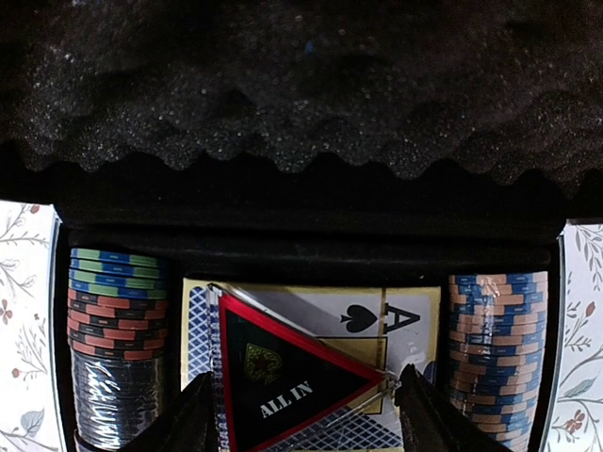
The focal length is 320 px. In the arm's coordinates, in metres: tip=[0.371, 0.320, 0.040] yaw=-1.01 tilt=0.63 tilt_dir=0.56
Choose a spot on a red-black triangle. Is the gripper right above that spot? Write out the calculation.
Red-black triangle: at (283, 381)
Spot straight below the gripper: (307, 387)
Gap right in the image ≈ -0.007 m
Gap up in the image ≈ 0.002 m
Image right, in the arm's axes = (cos(yaw), sin(yaw)) = (cos(-1.01), sin(-1.01)) = (0.532, -0.847)
Image up, in the arm's axes = (-sin(yaw), cos(yaw)) = (0.847, 0.532)
Move = gap right × image right + gap up × image up = -0.007 × (0.532, -0.847) + 0.002 × (0.847, 0.532) = (-0.002, 0.007) m
New position = tip + move = (0.371, 0.320) + (-0.002, 0.007) = (0.369, 0.327) m
Length of the move = √((-0.002)² + 0.007²) = 0.007 m
Lined up (within 0.02 m)? 0.007 < 0.02, so yes
